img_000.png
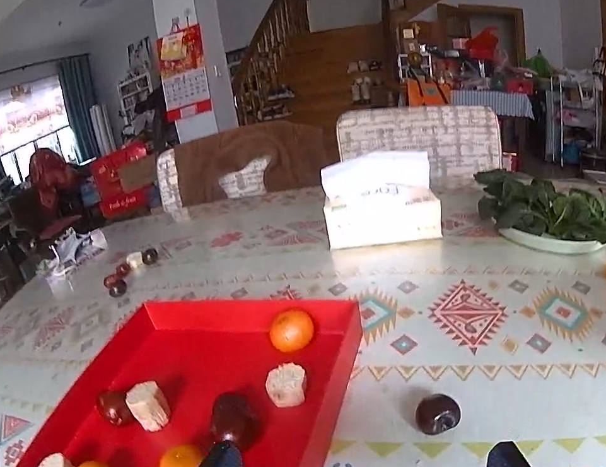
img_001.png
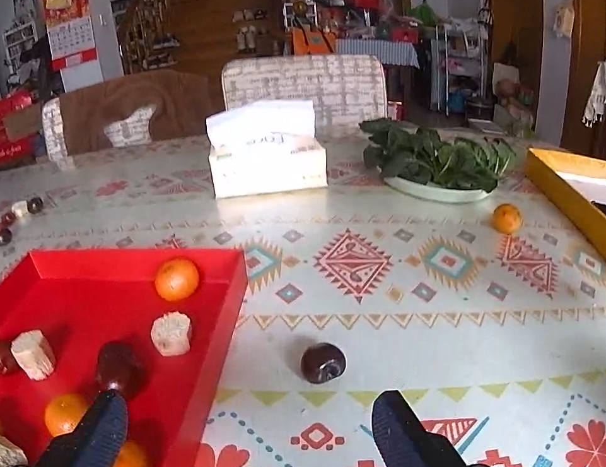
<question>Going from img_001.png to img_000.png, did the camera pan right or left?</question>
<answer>Left</answer>
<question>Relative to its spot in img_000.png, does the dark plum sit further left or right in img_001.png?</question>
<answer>Left</answer>
